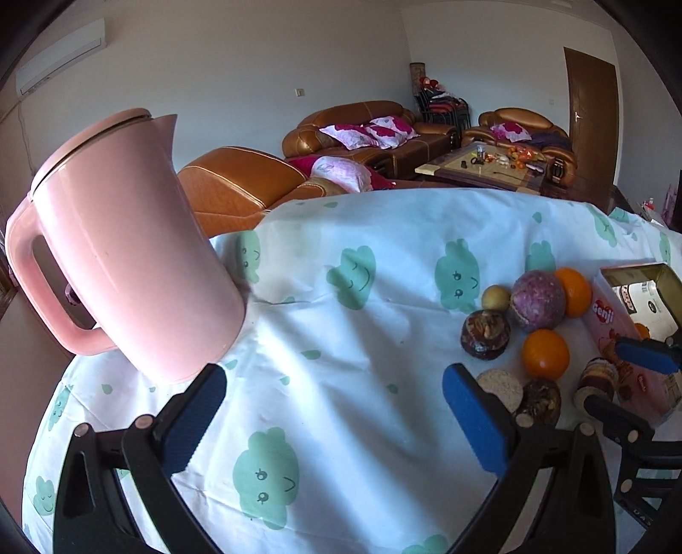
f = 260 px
The distance between the lens and the spot at x=244, y=262 is 10.4 inches.
The distance between the lens and the spot at x=373, y=464 is 4.7 inches.
The distance between the lens and the spot at x=357, y=72 is 94.2 inches.
